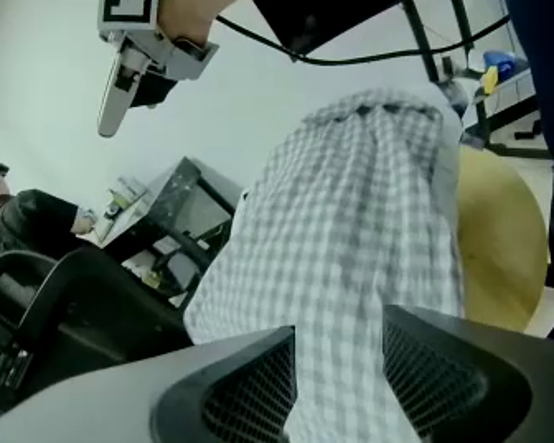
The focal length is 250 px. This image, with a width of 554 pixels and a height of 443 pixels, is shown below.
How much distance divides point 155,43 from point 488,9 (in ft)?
4.936

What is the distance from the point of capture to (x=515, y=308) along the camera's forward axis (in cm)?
23.7

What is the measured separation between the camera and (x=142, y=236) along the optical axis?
4.062ft

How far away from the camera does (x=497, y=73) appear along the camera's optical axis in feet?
1.768

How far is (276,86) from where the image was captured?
1130mm

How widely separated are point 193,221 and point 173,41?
5.294 feet

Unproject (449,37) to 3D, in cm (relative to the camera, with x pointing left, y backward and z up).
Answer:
(-78.9, -81.0, 89.1)

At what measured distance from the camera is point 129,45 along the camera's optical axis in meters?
0.223

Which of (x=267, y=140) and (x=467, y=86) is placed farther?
(x=267, y=140)

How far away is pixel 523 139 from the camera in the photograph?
0.942m

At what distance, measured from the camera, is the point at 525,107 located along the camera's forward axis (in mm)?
959

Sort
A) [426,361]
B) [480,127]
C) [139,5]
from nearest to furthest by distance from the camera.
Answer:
[426,361], [139,5], [480,127]

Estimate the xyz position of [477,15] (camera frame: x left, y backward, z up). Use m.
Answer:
(-0.941, -0.720, 1.025)

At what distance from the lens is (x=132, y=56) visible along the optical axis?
0.234 m

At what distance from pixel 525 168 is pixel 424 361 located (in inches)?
54.76

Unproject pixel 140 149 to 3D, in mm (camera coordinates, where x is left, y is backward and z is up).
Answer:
(844, -1454, 418)

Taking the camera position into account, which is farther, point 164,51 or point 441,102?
point 441,102

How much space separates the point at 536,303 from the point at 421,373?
0.338 m

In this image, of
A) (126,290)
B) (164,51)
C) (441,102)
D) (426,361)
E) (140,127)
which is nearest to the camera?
(426,361)

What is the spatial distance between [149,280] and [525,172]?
240.1cm

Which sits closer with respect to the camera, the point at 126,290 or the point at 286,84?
the point at 126,290

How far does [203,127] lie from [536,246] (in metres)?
1.446

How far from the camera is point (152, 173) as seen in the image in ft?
5.172
